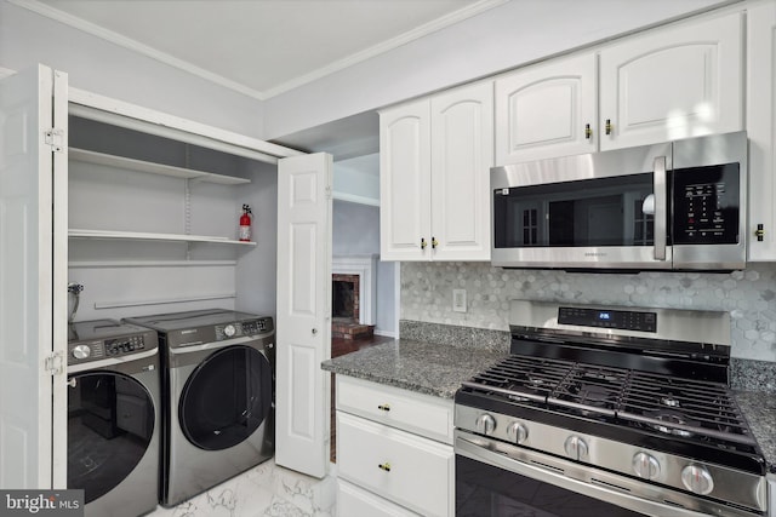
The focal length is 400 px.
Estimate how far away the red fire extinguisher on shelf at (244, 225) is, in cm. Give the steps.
Opposite edges: (245, 204), (244, 241)
True span ≈ 28.0 cm
Span in pixels = √((245 − 244)² + (241 − 204)²) = 37 px
Depth = focal length × true span / span in pixels = 400 × 28.0 / 37 = 302.7 cm
